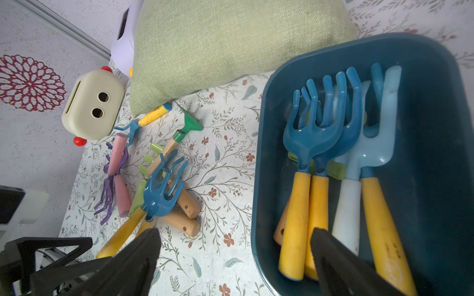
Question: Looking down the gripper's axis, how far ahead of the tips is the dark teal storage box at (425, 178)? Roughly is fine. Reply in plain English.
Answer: About 3 inches, forward only.

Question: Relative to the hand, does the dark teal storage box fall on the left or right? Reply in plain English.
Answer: Going by the photo, right.

